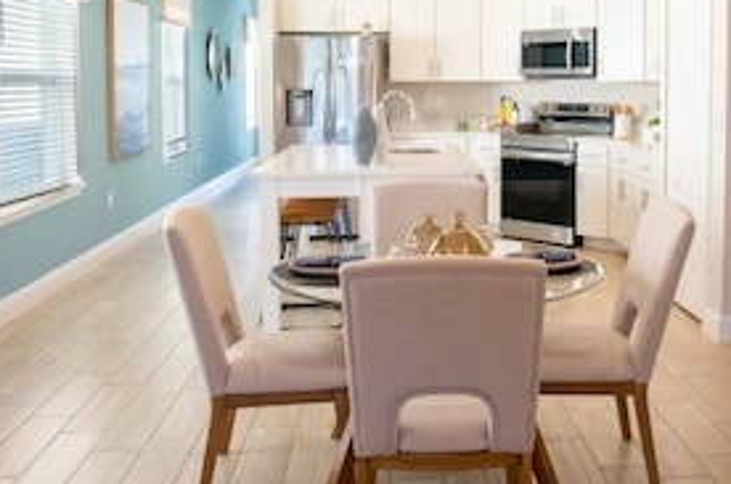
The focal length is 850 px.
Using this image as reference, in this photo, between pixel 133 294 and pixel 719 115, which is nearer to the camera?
pixel 719 115

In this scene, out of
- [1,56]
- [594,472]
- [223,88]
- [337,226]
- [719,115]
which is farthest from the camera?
[223,88]

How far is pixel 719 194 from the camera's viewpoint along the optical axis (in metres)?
4.13

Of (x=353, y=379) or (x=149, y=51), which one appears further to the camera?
(x=149, y=51)

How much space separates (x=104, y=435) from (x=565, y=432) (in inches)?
68.2

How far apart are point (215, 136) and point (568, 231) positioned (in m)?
5.45

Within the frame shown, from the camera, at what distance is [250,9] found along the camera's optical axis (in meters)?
12.8

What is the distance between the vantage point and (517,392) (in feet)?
7.20

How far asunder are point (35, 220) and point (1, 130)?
65 cm

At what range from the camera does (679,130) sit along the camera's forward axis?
465 centimetres

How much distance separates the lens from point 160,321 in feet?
16.4

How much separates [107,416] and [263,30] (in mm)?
4187

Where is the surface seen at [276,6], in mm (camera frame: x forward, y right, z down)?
(7103, -731, -1984)

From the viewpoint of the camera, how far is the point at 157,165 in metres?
8.00

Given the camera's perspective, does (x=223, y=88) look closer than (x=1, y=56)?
No

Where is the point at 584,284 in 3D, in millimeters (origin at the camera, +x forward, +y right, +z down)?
(2590, 672, 126)

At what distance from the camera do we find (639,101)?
21.1ft

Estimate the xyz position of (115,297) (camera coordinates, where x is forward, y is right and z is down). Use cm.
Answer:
(554, -149, 30)

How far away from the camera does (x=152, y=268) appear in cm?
628

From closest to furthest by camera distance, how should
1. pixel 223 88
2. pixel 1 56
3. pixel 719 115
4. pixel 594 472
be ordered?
pixel 594 472
pixel 719 115
pixel 1 56
pixel 223 88

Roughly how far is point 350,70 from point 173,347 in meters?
3.30

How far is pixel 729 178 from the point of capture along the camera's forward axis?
4.06 m

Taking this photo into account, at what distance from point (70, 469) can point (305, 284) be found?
3.79ft
